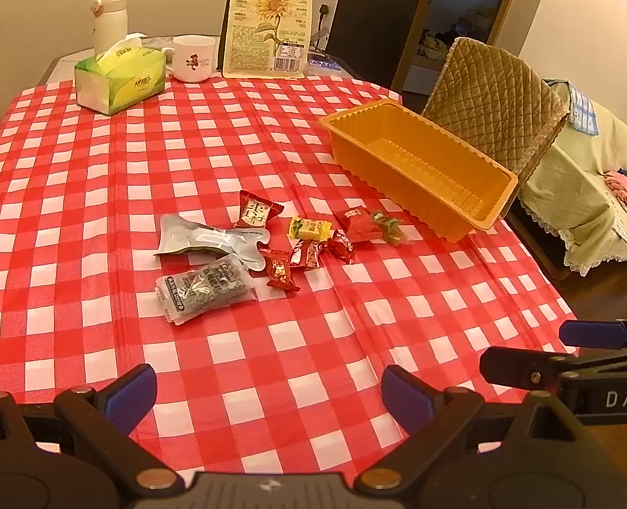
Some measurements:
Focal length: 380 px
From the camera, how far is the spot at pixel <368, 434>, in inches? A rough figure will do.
11 inches
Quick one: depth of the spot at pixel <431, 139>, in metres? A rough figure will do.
0.62 metres
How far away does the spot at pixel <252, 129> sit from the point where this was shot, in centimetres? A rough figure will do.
58 centimetres
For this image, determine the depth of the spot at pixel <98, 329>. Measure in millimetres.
289 millimetres
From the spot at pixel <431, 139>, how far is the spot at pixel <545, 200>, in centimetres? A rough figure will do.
165 centimetres
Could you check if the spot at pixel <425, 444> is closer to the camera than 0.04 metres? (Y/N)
N
